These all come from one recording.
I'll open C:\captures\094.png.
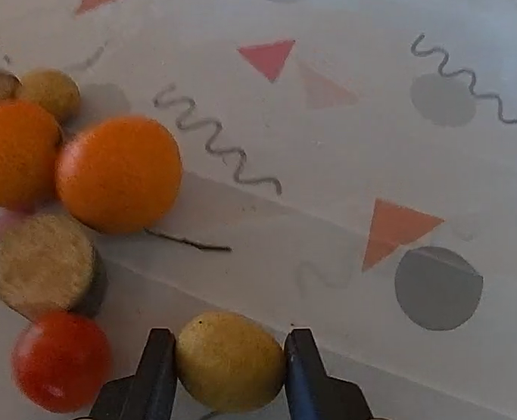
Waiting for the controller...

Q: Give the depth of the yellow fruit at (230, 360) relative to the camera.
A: approximately 11 cm
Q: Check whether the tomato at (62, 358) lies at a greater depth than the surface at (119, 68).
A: no
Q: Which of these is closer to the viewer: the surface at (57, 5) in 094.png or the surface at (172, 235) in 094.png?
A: the surface at (172, 235) in 094.png
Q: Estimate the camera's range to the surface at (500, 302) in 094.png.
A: approximately 14 cm
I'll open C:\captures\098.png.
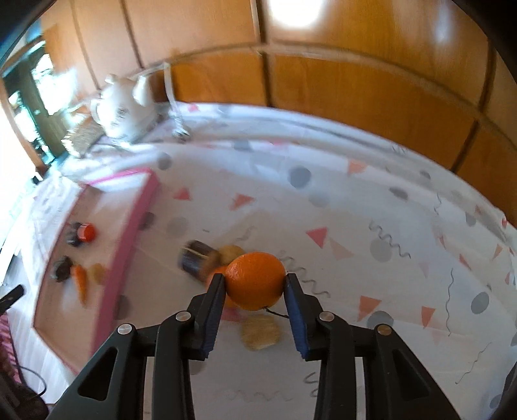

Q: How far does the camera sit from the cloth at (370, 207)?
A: approximately 22 cm
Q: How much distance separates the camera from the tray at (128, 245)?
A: approximately 21 cm
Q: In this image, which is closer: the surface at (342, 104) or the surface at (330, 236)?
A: the surface at (330, 236)
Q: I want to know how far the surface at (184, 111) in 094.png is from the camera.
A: approximately 18 cm
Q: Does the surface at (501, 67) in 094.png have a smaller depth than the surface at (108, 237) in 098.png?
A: yes
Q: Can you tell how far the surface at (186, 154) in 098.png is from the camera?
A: approximately 29 cm
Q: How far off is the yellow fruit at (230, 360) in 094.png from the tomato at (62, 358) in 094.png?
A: approximately 5 cm
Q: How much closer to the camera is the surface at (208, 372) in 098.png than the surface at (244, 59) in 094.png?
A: 6 cm
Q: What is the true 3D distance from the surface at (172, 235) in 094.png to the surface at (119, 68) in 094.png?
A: approximately 9 cm
